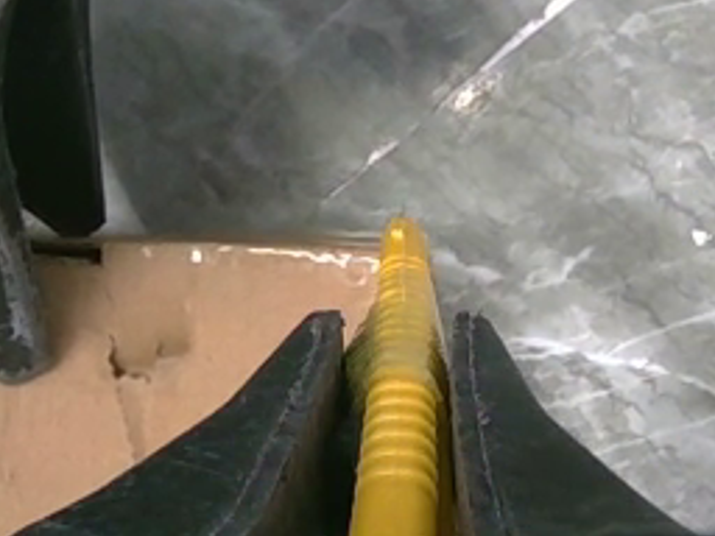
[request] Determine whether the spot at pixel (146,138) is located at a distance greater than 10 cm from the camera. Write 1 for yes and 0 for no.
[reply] 1
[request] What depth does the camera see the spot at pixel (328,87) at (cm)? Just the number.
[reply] 28.8
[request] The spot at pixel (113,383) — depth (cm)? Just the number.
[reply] 23.4
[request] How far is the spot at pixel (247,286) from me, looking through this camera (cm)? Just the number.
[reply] 22.9
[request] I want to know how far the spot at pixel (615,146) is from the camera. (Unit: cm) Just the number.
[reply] 27.9
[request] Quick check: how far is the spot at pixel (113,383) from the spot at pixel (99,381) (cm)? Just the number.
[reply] 0.3
